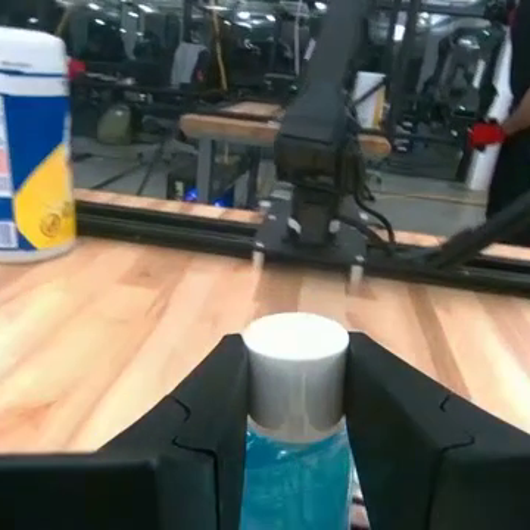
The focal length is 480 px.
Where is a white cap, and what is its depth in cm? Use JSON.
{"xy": [295, 340], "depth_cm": 9.9}
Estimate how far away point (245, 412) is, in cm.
8.8
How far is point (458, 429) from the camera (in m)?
0.064
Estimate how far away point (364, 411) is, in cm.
8.5
